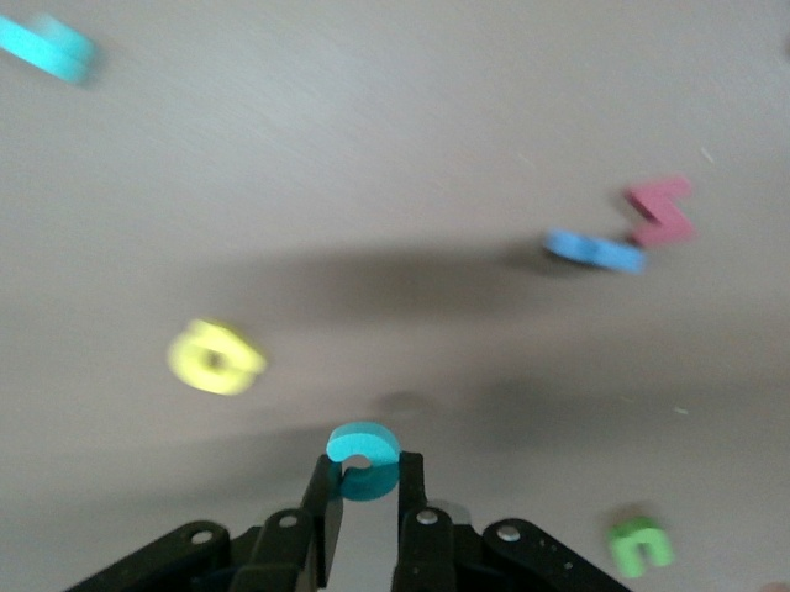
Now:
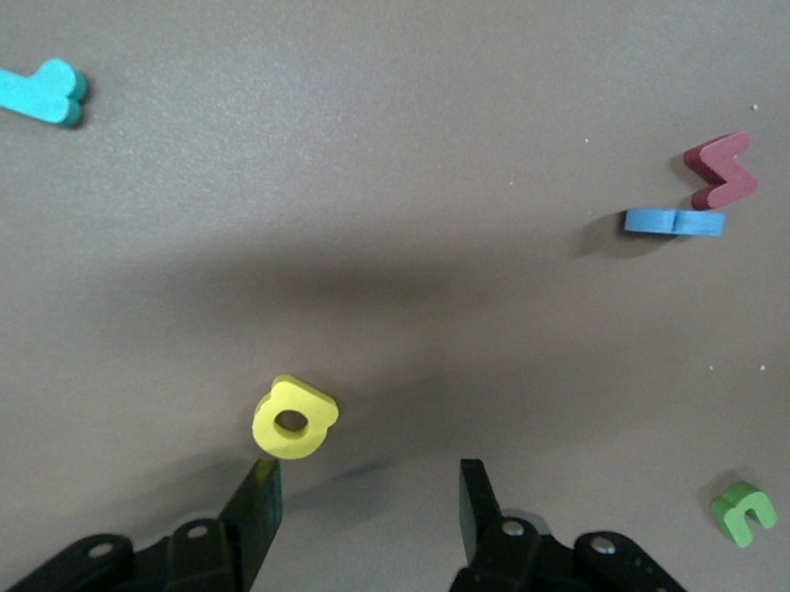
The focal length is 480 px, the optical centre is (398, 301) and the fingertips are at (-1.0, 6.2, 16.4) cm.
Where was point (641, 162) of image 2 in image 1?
[580, 191]
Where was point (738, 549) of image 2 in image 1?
[626, 577]
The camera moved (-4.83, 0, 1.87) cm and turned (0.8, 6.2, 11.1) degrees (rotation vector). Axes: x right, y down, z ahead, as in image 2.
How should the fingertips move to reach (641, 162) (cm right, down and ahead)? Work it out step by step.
Same point in image 1: (580, 191)
Lens distortion: small
Without the rotation = (580, 191) rotated by (-0.8, -6.2, -11.1) degrees = (500, 174)
Disparity in x = 500 - 641 = -141 px
Pixels from centre = 500 - 398 = 102 px
Depth = (focal length × move right - pixels from centre × move ahead) / disparity = (480 × (-4.83) - 102 × 1.87) / (-141) = (-2318.4 - 190.74) / (-141) = -2509.14 / (-141) = 17.8 cm
Right of the camera = (x - centre x) × depth / focal length = (641 - 398) × 17.8 / 480 = 9.0 cm
Down from the camera = (y - centre y) × depth / focal length = (162 - 301) × 17.8 / 480 = -5.2 cm
Offset = (right, down, depth) - fingertips = (9.0, -5.2, 17.8) - (-1.0, 6.2, 16.4) = (10.0, -11.4, 1.4) cm
Between the fingers? no
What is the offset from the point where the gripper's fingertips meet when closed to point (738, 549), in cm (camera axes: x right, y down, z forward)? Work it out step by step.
Same point in image 1: (626, 577)
Lens distortion: small
Without the rotation = (626, 577) rotated by (-0.8, -6.2, -11.1) degrees = (613, 530)
Disparity in x = 613 - 738 = -125 px
Pixels from centre = 613 - 398 = 215 px
Depth = (focal length × move right - pixels from centre × move ahead) / disparity = (480 × (-4.83) - 215 × 1.87) / (-125) = (-2318.4 - 402.05) / (-125) = -2720.45 / (-125) = 21.8 cm
Right of the camera ≈ 15.6 cm
Down from the camera ≈ 11.4 cm
Offset = (right, down, depth) - fingertips = (15.6, 11.4, 21.8) - (-1.0, 6.2, 16.4) = (16.6, 5.2, 5.4) cm
Between the fingers? no
